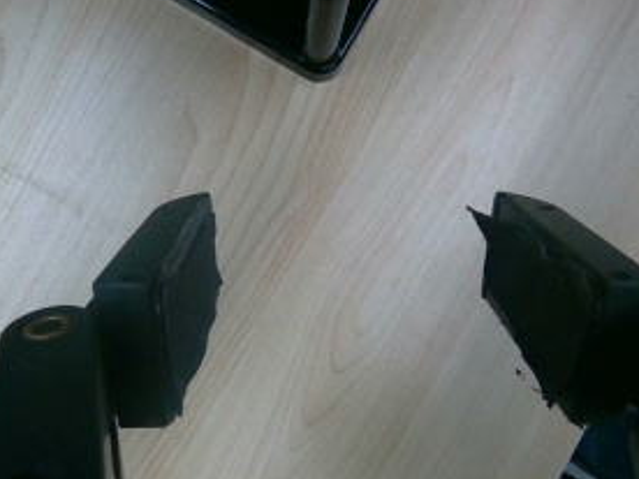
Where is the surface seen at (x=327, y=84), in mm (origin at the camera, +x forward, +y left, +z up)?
(251, -4, 77)

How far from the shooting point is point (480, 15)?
256 millimetres

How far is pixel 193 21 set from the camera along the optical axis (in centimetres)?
24.6

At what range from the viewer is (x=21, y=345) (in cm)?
6.8

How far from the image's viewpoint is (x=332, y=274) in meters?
0.25

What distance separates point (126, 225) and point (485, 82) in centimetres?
19.3

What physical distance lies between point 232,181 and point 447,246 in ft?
0.37

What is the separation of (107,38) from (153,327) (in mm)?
216

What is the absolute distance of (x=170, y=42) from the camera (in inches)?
9.67

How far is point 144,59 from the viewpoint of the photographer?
9.64 inches

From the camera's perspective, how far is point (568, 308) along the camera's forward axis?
0.08m

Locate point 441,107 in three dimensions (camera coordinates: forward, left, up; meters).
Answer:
(0.255, -0.061, 0.067)

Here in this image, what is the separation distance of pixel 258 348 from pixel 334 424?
0.05 meters

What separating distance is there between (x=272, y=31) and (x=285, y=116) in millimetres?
40

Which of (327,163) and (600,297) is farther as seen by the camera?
(327,163)

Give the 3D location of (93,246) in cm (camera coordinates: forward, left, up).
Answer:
(24.3, 11.0, -0.3)

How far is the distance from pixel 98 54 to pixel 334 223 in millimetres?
142

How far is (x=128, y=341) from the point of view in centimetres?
7.6

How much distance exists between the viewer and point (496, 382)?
0.840ft

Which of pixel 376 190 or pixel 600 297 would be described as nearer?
pixel 600 297
